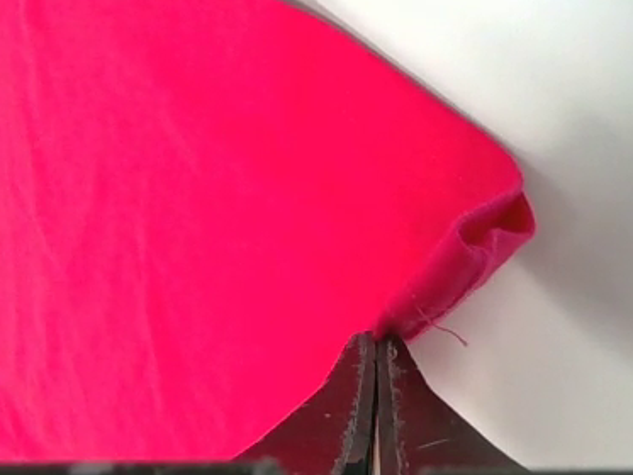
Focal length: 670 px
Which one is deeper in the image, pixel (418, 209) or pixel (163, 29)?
pixel (163, 29)

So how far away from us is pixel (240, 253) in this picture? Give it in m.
approx. 0.286 meters

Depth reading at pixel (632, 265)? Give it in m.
approx. 0.167 meters

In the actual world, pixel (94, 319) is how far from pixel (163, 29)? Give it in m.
approx. 0.217 meters

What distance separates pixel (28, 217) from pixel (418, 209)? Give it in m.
approx. 0.340 meters

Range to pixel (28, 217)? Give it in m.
approx. 0.465 meters

